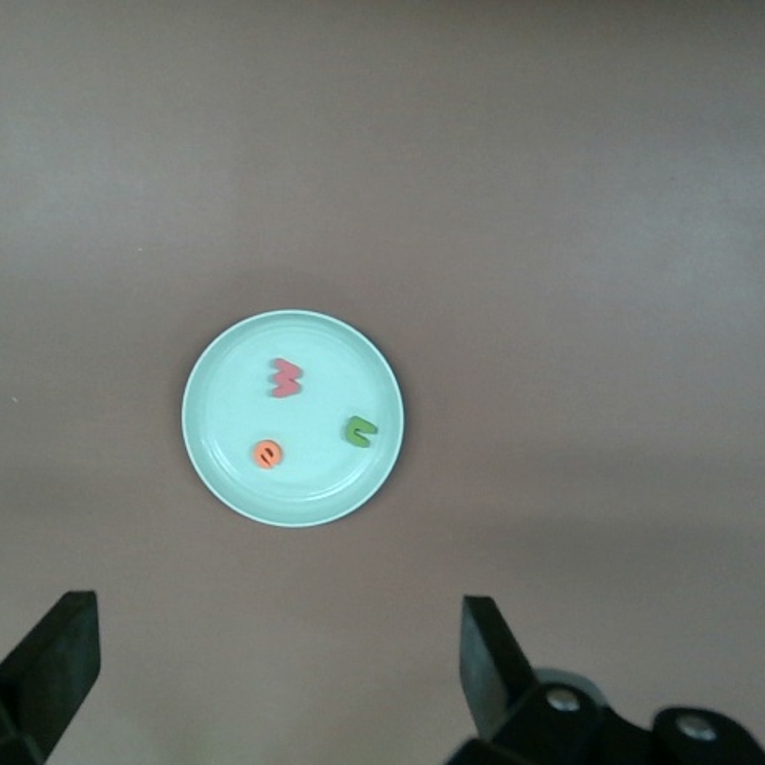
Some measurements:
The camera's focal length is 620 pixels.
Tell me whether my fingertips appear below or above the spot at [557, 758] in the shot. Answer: above
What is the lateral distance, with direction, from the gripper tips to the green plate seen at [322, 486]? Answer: right 1.2 cm
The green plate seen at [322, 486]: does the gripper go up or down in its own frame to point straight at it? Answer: down
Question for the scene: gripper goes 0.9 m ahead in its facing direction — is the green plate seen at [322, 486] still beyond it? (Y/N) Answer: N
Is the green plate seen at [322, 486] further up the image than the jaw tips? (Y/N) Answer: Y
